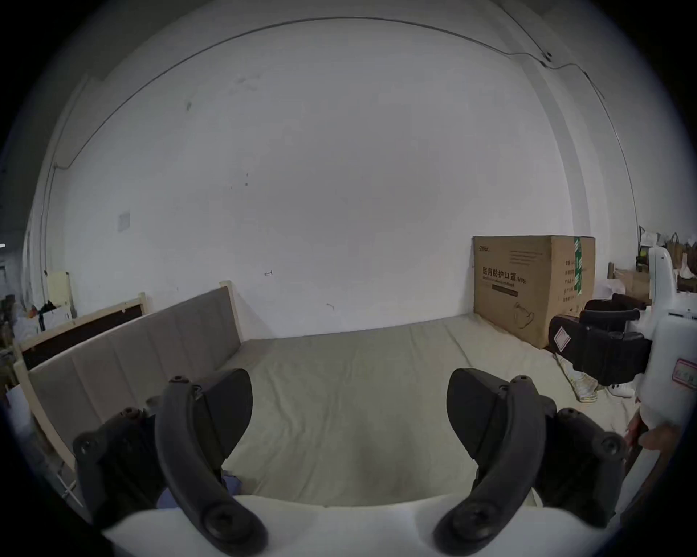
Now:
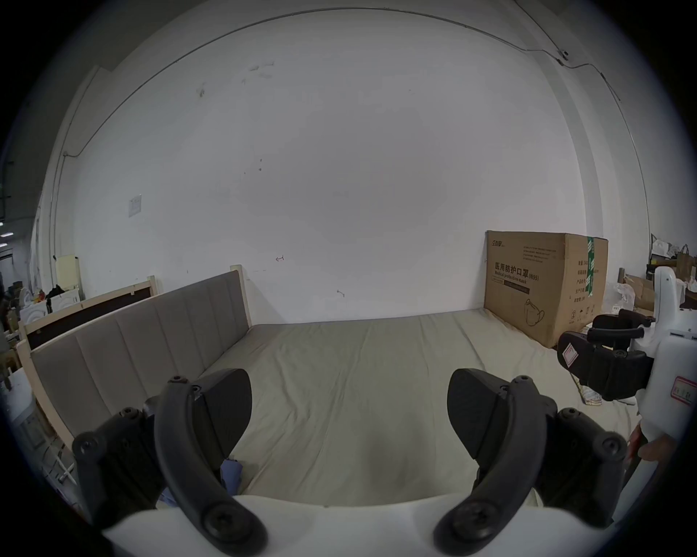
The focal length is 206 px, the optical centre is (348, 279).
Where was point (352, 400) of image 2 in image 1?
[346, 411]
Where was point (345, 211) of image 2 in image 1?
[331, 224]
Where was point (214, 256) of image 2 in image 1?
[204, 272]
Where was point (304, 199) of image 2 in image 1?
[291, 214]
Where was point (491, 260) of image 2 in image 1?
[478, 265]
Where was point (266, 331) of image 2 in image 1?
[258, 346]
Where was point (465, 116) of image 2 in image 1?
[448, 124]
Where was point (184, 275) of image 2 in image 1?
[174, 291]
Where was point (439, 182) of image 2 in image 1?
[423, 191]
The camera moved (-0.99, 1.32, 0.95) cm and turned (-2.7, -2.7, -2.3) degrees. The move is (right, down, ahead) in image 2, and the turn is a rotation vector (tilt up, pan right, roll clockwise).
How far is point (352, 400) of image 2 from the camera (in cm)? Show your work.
Match in image 1: (346, 411)
Lens distortion: too large to triangulate
Depth by eye ≈ 54.5 cm
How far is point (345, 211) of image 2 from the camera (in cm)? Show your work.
Match in image 1: (331, 224)
Lens distortion: small
Corrected for the turn = (331, 224) rotated by (2.7, 2.7, 2.3) degrees = (343, 213)
Disparity in x = 343 - 345 = -2 px, too small to triangulate
Depth by eye ≈ 107.4 cm
